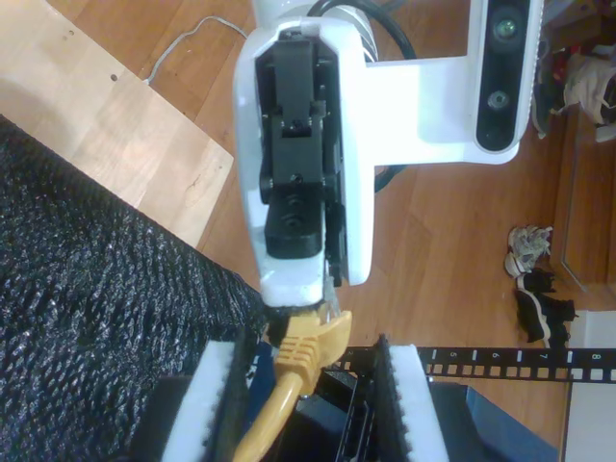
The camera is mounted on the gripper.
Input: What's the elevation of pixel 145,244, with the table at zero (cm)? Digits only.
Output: 9.6
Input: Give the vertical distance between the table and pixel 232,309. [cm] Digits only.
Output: 9.6
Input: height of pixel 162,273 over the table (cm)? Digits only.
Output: 9.6
